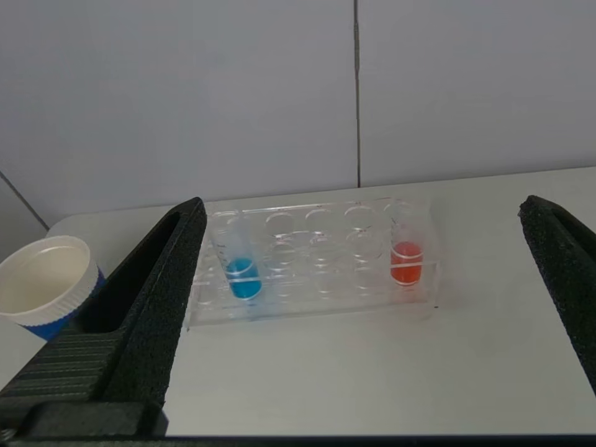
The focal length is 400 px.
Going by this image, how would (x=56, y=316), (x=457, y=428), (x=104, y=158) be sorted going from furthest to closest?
1. (x=104, y=158)
2. (x=56, y=316)
3. (x=457, y=428)

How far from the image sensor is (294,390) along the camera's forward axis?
1.143 feet

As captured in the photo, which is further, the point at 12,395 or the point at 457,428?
the point at 457,428

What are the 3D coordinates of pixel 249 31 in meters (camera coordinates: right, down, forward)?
(-0.044, -0.176, 0.368)

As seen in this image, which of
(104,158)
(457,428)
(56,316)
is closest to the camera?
(457,428)

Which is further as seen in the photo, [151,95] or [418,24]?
[151,95]

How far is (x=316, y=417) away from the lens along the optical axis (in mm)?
330

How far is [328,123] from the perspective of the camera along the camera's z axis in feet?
1.451

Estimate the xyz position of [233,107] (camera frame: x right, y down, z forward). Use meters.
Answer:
(-0.066, -0.122, 0.427)

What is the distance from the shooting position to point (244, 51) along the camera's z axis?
1.254 feet

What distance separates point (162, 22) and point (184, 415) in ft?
1.121

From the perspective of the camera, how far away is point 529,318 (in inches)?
14.27

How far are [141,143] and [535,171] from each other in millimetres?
492

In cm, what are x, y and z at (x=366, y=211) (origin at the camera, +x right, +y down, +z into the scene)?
(8.2, -1.4, 47.0)

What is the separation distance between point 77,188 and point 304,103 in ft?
0.992

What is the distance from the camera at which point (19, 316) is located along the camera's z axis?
1.082 feet

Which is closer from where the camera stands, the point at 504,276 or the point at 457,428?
the point at 457,428

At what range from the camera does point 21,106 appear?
1.403 ft

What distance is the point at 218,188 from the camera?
51.0 centimetres

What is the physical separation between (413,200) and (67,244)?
372 millimetres

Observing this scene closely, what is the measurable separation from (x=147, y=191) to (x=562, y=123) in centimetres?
51.1

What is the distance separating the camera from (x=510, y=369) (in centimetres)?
33.3

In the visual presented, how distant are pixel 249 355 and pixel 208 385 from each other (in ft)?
0.140
